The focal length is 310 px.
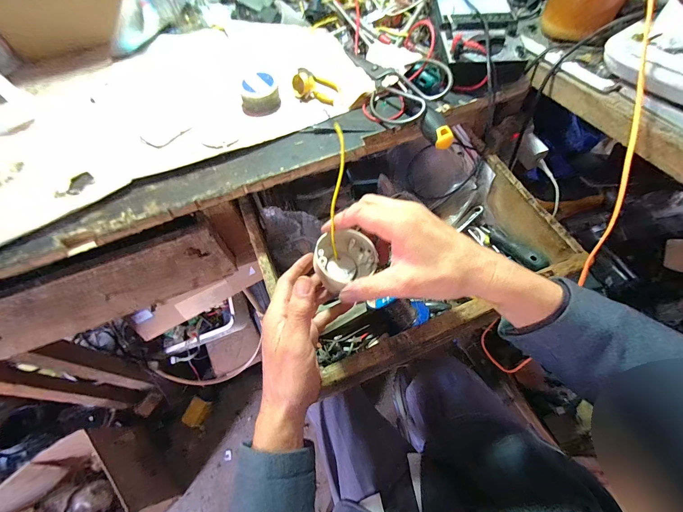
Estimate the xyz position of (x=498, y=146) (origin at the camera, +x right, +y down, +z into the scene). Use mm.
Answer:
(279, -195, 548)

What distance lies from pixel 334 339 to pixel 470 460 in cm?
26.4

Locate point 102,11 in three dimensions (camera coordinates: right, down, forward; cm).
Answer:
(-42.1, -43.0, 53.9)

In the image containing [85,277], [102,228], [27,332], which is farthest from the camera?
[27,332]

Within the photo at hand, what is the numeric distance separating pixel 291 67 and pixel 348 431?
58.0 cm

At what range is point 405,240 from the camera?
262 millimetres

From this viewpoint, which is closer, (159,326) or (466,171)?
(466,171)

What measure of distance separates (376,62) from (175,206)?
0.342 m

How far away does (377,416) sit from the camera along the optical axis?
50.0cm

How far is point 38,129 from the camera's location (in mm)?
438

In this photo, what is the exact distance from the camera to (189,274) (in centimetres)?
48.7

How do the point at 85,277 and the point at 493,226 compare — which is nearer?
the point at 85,277

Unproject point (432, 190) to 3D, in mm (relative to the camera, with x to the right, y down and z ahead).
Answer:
(150, -107, 507)

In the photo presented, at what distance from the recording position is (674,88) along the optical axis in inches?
13.87

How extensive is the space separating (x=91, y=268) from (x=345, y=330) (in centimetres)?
34.0

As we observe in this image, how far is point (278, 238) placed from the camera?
469mm

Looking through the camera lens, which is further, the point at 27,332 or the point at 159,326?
the point at 159,326

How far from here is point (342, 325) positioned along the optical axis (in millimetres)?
433

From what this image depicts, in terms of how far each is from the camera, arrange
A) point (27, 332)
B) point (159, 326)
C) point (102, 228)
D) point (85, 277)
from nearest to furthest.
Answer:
point (102, 228)
point (85, 277)
point (27, 332)
point (159, 326)

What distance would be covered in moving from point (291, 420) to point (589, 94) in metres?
0.543

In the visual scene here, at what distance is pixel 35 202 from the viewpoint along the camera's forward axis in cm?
35.6

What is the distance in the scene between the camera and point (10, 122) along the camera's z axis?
449 mm

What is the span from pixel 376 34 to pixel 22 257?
540mm
